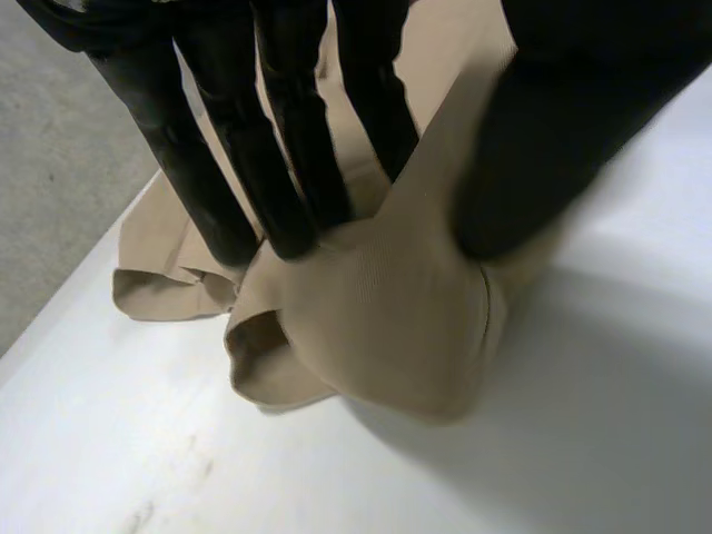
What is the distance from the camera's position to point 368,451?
148 millimetres

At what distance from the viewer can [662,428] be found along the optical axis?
0.110 m

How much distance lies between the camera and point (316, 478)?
154 millimetres

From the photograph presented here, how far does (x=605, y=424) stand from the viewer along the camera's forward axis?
115mm

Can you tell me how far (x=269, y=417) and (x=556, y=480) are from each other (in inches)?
4.59

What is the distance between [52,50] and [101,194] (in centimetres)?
19.7

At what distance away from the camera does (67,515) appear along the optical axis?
0.237 meters

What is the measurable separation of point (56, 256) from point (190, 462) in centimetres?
58.4

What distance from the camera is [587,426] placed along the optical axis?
0.117 meters

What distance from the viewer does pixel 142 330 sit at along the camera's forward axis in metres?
0.320

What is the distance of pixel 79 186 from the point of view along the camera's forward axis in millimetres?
637

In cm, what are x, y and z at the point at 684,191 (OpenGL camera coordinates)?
(11.2, 2.7, -14.8)

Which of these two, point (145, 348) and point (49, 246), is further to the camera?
point (49, 246)

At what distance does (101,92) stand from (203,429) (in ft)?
2.004

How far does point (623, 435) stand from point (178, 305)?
0.857 ft

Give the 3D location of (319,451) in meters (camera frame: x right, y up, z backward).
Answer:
(-0.014, -0.066, -0.160)

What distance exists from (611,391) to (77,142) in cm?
72.5

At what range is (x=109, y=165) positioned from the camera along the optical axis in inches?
25.68

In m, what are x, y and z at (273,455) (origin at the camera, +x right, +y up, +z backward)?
(-0.033, -0.073, -0.173)

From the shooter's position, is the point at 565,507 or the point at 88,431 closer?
the point at 565,507

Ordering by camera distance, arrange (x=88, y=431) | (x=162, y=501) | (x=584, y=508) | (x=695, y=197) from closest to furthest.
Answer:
1. (x=584, y=508)
2. (x=695, y=197)
3. (x=162, y=501)
4. (x=88, y=431)

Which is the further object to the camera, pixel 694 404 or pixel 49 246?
pixel 49 246

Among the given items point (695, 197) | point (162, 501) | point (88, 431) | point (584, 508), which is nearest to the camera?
point (584, 508)
